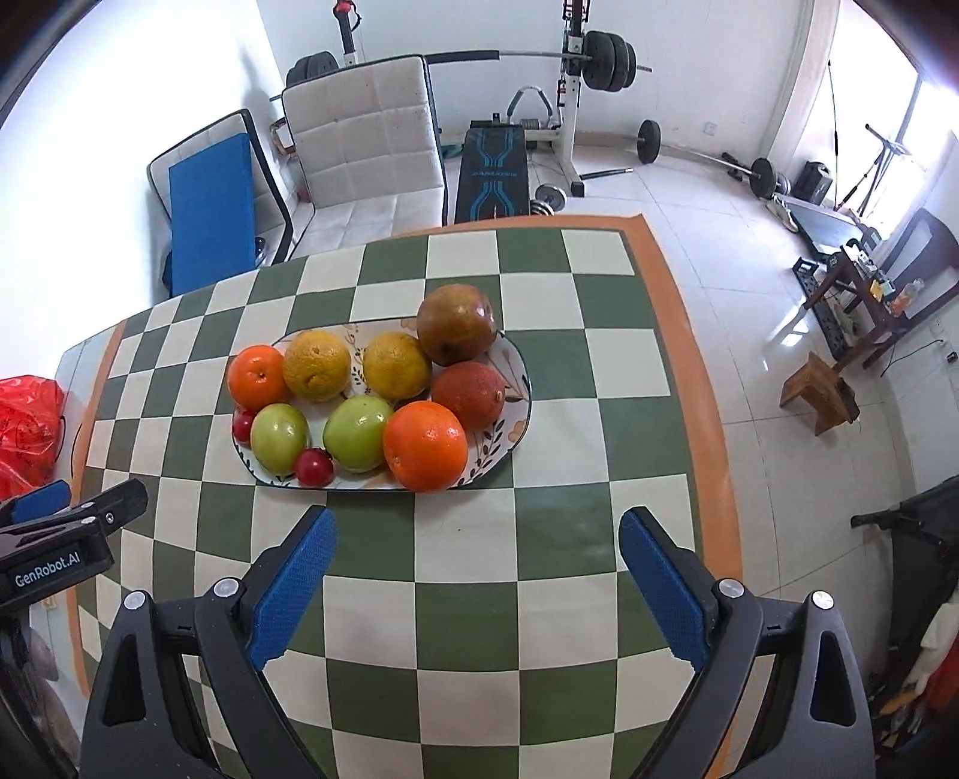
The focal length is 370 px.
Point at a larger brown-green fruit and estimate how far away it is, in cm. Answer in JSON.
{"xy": [457, 323], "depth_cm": 26.9}
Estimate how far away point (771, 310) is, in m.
1.225
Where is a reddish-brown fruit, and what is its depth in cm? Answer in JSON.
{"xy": [468, 388], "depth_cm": 26.6}
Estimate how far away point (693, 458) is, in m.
0.290
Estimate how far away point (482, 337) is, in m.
0.280
